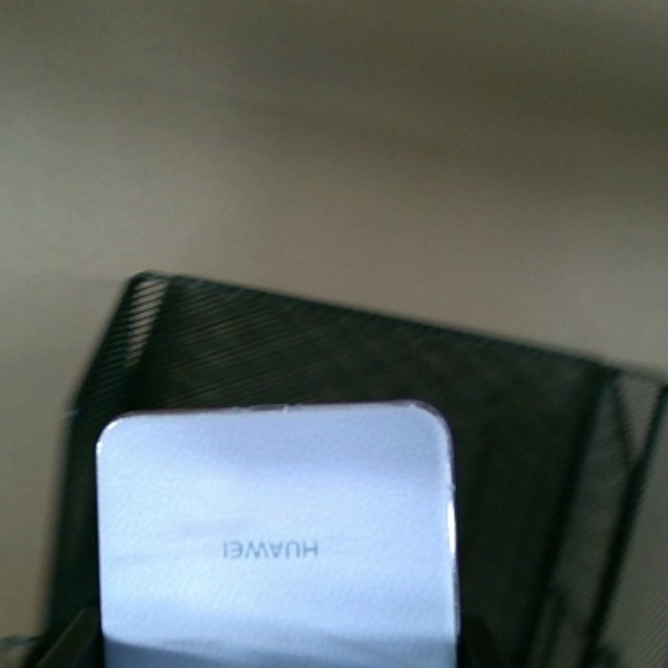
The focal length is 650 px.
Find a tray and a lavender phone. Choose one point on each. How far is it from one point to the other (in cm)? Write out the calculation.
Tray: pixel (532, 448), depth ≈ 36.3 cm
Lavender phone: pixel (276, 581), depth ≈ 13.0 cm
Gap in the image plane ≈ 12.2 cm
Depth gap = 36.3 - 13.0 = 23.3 cm
Straight-line distance = √(gap in the image plane² + depth gap²) = √(12.2² + 23.3²) = 26.3 cm
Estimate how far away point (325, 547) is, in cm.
13.1
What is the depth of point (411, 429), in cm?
13.4
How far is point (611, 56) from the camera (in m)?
0.336
